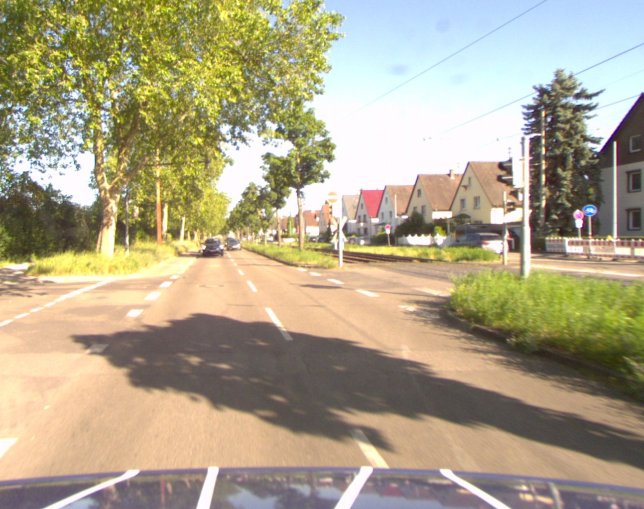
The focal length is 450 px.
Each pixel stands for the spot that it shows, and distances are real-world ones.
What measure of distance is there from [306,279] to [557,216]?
2775 centimetres

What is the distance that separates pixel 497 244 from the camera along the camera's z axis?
28640 millimetres

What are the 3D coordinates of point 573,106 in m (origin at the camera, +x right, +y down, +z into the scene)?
(17.81, -11.06, 39.00)

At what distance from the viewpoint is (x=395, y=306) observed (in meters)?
11.2

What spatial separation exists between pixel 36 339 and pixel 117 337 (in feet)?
4.30

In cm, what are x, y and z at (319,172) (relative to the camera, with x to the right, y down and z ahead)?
(-48, -493, 2777)

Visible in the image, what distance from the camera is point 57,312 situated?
882 cm

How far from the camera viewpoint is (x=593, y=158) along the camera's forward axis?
126ft

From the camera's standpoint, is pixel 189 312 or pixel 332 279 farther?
pixel 332 279

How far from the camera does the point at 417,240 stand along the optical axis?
198 feet

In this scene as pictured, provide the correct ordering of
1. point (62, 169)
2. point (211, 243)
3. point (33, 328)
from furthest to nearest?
point (211, 243)
point (62, 169)
point (33, 328)

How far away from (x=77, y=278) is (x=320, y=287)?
8946mm

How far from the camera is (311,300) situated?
12078mm

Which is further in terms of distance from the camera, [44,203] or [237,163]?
[237,163]

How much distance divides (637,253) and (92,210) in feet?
124

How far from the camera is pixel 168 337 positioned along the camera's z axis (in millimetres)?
7138

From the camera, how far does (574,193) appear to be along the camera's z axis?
128ft

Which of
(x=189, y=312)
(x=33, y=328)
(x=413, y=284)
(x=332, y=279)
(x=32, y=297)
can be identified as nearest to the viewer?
(x=33, y=328)

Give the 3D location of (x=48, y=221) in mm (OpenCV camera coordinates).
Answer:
(-16906, -1988, 24904)

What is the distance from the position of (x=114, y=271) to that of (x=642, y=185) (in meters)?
37.9

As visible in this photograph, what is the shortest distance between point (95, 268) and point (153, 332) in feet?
34.0

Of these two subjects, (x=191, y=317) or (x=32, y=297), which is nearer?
(x=191, y=317)

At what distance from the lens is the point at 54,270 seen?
15.1m
